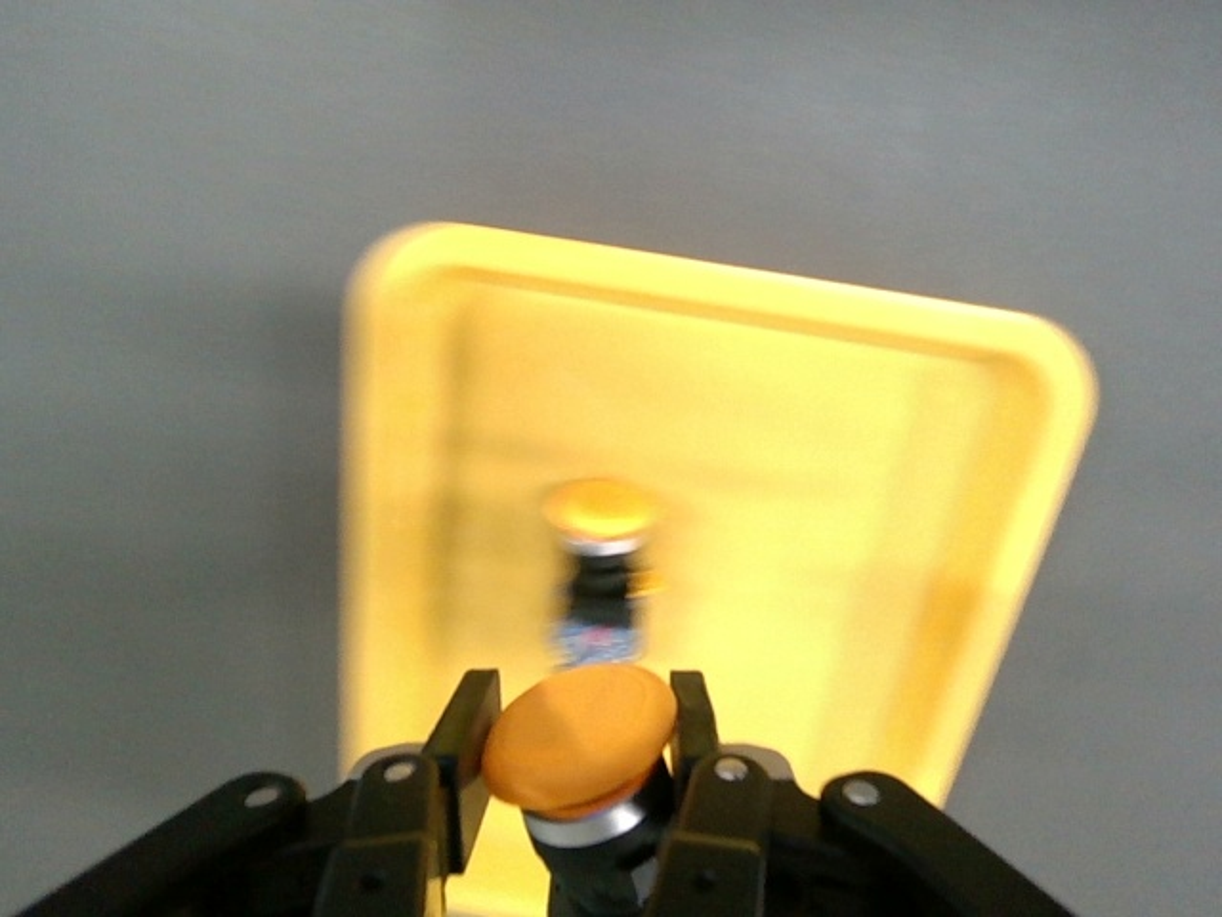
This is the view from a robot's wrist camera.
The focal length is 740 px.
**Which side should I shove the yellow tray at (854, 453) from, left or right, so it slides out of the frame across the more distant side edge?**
right

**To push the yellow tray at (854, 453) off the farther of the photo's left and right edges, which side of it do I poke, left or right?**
right

